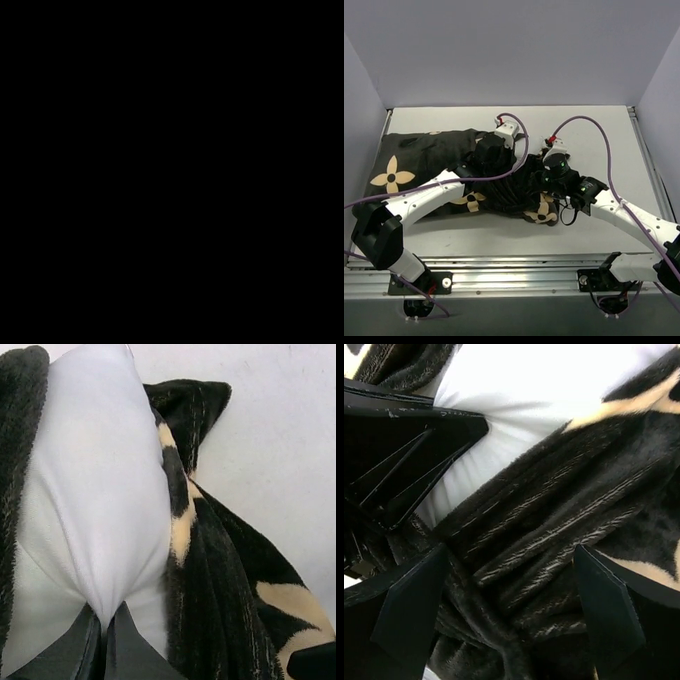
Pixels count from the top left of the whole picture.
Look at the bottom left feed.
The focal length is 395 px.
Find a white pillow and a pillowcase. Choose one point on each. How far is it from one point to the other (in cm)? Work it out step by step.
White pillow: at (91, 487), depth ≈ 15.1 cm
Pillowcase: at (96, 467), depth ≈ 15.4 cm
Difference in the image plane ≈ 0.9 cm
Depth difference = 15.4 - 15.1 = 0.3 cm
Straight-line distance = √(difference in the image plane² + depth difference²) = √(0.9² + 0.3²) = 0.9 cm
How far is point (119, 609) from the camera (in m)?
0.130
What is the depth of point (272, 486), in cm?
37.6
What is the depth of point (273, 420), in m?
0.392
